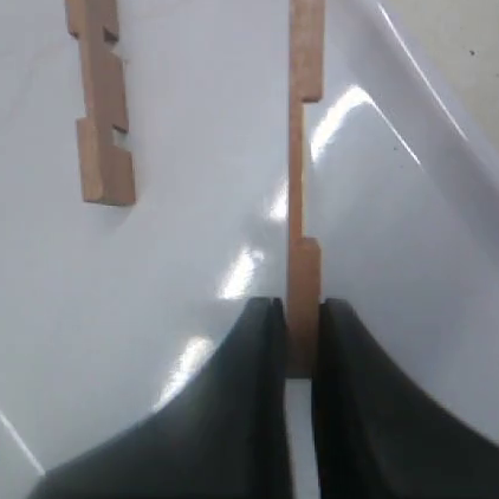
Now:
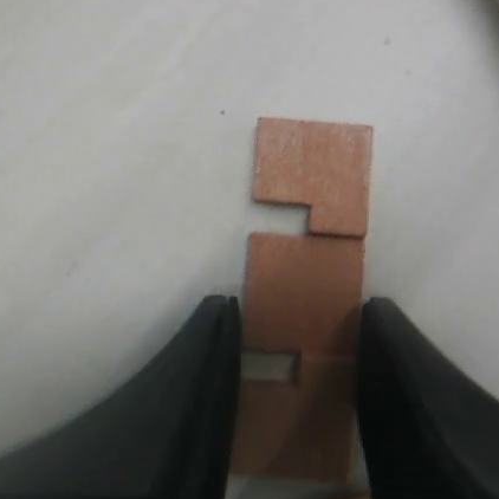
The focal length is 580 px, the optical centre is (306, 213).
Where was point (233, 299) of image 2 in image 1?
on the gripper
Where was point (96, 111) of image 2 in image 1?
out of view
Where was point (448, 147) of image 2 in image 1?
out of view
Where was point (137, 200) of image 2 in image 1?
out of view
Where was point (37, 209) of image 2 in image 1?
out of view
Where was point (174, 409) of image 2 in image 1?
on the gripper
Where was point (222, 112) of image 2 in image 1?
out of view
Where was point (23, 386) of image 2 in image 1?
out of view
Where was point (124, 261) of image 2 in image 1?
out of view
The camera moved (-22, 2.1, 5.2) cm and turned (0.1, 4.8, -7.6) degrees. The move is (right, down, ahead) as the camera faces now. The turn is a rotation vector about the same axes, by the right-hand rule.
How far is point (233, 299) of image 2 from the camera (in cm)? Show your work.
Match in image 1: it moves with the camera, so can't triangulate
Depth by eye ≈ 11.7 cm
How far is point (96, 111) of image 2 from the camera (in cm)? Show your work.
Match in image 1: out of view, so can't triangulate
Depth by eye ≈ 12.8 cm
